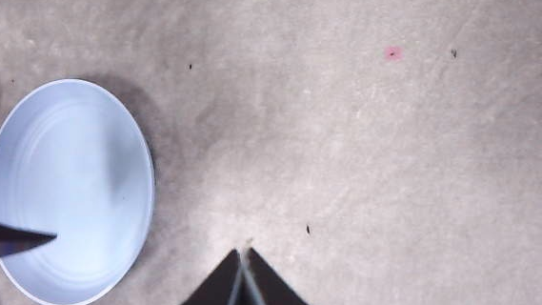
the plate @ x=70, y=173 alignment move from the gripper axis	16.5cm left, 7.3cm down
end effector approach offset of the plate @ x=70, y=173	26.8cm
